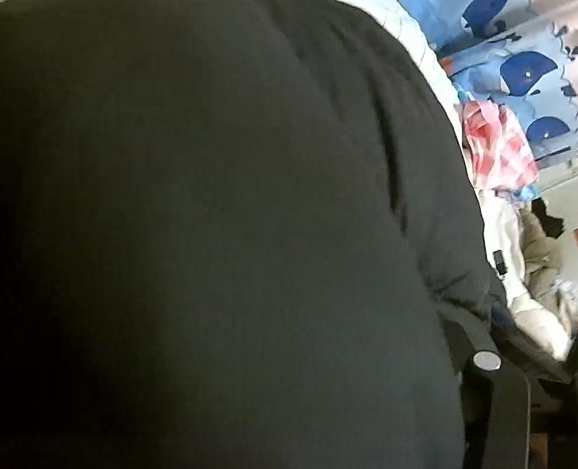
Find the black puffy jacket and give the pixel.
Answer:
(166, 190)

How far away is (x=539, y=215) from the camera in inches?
58.98

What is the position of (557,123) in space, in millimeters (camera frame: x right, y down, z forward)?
(1104, -436, 1163)

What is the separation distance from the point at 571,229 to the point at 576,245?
92 mm

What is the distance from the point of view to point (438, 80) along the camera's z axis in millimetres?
845

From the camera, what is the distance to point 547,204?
1555 mm

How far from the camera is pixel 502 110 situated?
1018mm

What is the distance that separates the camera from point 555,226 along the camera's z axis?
1.46 meters

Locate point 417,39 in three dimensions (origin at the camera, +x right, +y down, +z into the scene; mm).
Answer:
(324, -493, 795)

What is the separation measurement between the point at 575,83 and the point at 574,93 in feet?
0.17

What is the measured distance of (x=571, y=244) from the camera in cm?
139.6

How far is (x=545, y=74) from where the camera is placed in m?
0.92

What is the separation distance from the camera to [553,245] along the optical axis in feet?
3.19
